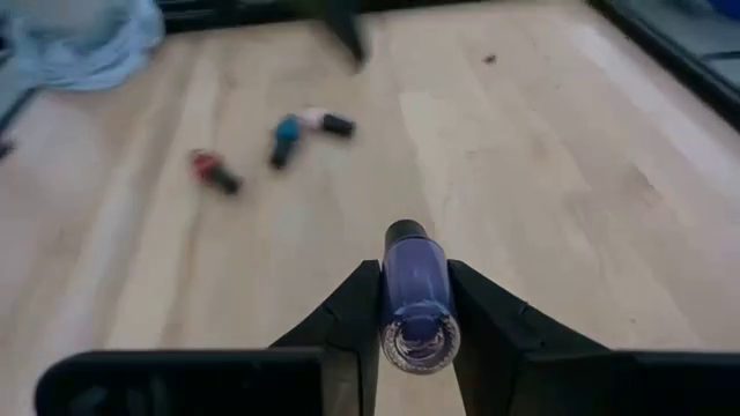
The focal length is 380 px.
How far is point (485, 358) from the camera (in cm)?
7.2
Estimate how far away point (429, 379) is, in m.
0.215
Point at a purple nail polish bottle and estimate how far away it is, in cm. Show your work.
Location: (413, 281)
Opposite edges: (384, 296), (452, 296)
Size in pixels = 452 - 384 = 68 px
True size ≈ 1.5 cm
Distance = focal length × true size / size in pixels = 380 × 1.5 / 68 = 8.4 cm
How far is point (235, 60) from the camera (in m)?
0.443
